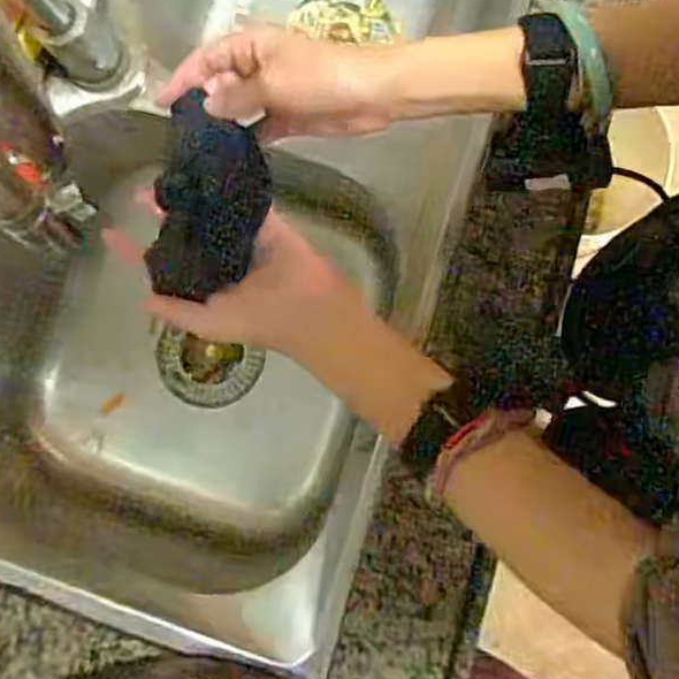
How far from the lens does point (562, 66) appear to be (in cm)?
38.8

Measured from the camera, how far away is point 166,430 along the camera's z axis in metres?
0.808

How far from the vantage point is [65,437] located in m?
0.768

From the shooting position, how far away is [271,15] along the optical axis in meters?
0.837

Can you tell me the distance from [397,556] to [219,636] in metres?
0.141

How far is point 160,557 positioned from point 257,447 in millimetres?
186

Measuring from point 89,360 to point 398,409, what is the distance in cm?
46.3

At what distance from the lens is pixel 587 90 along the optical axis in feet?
1.293

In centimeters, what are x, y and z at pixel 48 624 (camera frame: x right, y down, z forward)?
(-20.7, 19.6, 60.0)

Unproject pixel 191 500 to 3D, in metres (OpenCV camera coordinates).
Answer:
(-0.139, 0.144, 0.770)

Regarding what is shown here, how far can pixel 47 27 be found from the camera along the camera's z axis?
54.5 cm

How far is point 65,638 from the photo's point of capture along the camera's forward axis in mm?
598

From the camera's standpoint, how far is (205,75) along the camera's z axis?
42.9cm

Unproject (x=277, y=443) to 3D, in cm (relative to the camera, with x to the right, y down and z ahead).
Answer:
(-6.2, 10.0, 82.8)

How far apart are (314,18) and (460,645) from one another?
24.42 inches

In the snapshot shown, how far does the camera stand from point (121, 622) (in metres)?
0.598
